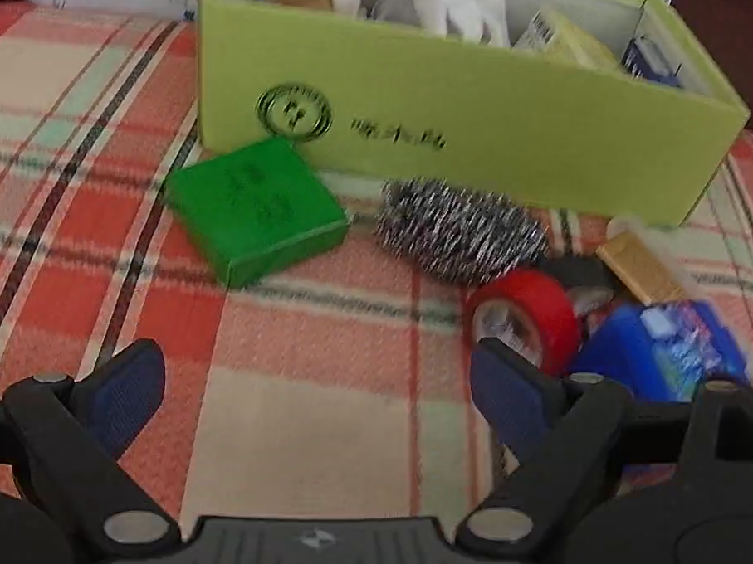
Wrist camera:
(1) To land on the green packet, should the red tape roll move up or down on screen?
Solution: up
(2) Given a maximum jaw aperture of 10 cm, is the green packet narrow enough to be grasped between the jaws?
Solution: yes
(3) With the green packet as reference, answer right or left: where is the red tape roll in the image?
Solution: right
